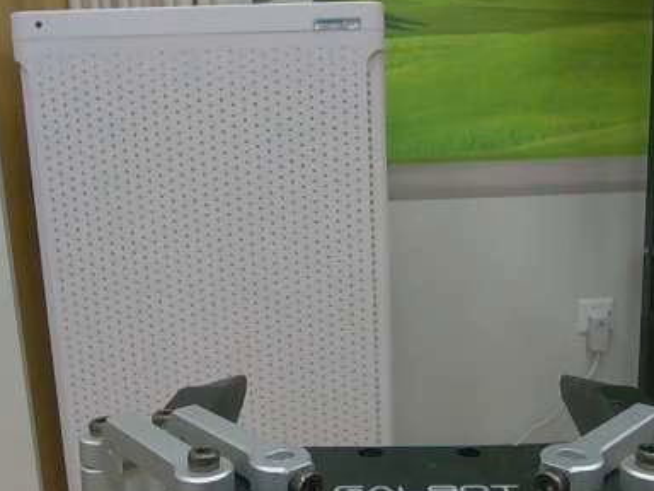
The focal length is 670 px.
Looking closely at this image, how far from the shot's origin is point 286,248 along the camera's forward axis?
1.068 m

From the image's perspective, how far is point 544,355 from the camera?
5.338 ft

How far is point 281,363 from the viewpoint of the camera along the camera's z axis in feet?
3.627

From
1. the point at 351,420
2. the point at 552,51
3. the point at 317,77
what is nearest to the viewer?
the point at 317,77

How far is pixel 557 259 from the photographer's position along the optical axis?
1.577m

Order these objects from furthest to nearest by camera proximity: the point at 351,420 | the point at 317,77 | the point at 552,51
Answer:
the point at 552,51
the point at 351,420
the point at 317,77

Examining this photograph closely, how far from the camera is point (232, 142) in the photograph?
1039mm

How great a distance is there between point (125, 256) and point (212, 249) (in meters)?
0.139

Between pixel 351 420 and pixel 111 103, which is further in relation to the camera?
pixel 351 420

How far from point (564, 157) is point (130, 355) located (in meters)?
1.040

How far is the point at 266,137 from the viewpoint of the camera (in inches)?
40.73

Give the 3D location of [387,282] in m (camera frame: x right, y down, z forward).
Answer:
(0.098, 0.058, 1.069)

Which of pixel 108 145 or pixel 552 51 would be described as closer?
pixel 108 145

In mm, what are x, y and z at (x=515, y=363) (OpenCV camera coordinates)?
(467, 293, 1636)

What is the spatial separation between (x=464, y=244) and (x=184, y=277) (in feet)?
2.448

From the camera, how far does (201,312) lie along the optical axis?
3.595ft

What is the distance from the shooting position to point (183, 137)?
1.041m

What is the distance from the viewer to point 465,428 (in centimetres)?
167.8

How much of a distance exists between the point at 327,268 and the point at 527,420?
0.876 m

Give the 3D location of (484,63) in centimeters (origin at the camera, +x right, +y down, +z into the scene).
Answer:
(35.9, -41.4, 149.5)

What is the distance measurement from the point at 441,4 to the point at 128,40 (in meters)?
0.758

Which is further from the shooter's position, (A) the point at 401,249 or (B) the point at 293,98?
(A) the point at 401,249

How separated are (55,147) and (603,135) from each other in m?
1.161
